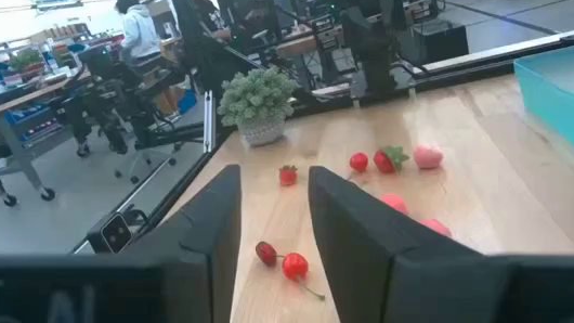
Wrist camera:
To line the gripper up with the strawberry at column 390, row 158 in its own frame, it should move 17.5 cm right and 14.0 cm down.
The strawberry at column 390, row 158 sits 38.5 cm from the gripper's fingertips.
